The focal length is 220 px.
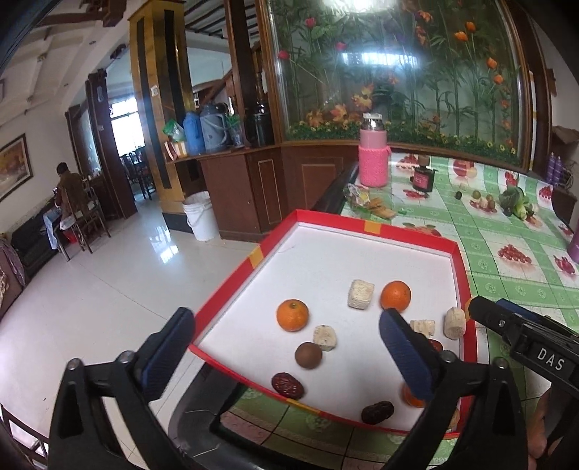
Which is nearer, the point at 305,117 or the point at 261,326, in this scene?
the point at 261,326

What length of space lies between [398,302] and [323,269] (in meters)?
0.105

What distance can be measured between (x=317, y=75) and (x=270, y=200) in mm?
935

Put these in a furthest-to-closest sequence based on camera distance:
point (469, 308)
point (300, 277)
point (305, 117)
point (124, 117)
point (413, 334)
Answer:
point (124, 117) → point (305, 117) → point (300, 277) → point (469, 308) → point (413, 334)

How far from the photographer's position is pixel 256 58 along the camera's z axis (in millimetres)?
1223

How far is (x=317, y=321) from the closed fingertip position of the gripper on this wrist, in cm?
9.5

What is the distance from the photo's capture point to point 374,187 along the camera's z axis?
1.697ft

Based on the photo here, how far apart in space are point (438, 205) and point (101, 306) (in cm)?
204.3

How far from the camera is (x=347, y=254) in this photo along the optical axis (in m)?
0.293

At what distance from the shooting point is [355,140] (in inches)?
47.67

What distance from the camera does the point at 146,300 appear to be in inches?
50.83

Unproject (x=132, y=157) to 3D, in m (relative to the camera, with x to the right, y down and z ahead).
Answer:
(-2.773, -1.559, 3.071)

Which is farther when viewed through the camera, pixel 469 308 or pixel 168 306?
pixel 168 306

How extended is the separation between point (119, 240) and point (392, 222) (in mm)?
2841

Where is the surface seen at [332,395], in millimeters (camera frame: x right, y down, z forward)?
(36, 121, 146)

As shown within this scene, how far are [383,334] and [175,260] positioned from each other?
1824 millimetres

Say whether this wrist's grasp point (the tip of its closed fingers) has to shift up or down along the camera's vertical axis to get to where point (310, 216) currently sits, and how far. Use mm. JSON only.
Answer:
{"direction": "up", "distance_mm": 78}

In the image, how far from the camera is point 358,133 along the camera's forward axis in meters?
1.202

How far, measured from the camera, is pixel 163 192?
1935 mm

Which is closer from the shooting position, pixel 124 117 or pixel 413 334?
pixel 413 334

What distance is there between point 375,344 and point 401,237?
17.4 cm

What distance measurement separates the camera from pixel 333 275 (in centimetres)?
26.3

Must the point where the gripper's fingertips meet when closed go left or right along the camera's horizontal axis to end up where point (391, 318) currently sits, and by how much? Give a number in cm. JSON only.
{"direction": "right", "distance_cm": 5.0}

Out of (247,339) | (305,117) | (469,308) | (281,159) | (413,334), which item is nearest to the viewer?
(413,334)

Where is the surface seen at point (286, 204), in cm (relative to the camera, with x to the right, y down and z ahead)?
(-0.4, -29.2, 163.0)

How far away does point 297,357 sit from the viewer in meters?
0.166

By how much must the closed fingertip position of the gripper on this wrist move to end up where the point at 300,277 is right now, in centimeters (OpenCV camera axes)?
(1.6, 0.5, 13.4)
